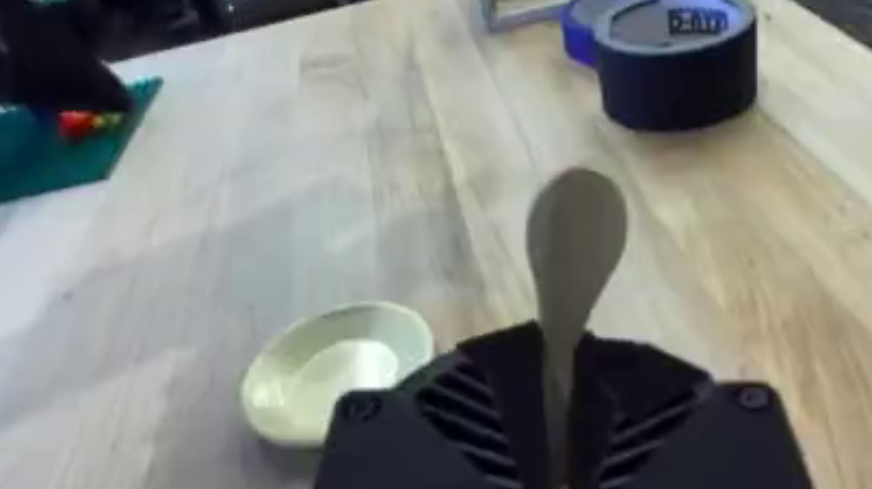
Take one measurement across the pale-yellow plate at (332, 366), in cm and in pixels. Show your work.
True span ≈ 7.7 cm
Edges: (252, 426), (404, 308)
Apparent span = √((404 - 252)² + (426 - 308)²) = 192 px
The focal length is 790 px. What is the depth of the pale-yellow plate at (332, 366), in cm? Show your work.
Depth = focal length · true span / apparent span = 790 · 7.7 / 192 = 31.7 cm
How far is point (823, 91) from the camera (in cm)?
45.5
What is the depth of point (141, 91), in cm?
63.1
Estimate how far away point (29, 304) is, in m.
0.419
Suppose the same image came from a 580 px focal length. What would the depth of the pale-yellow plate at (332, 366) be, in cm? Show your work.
Depth = focal length · true span / apparent span = 580 · 7.7 / 192 = 23.3 cm
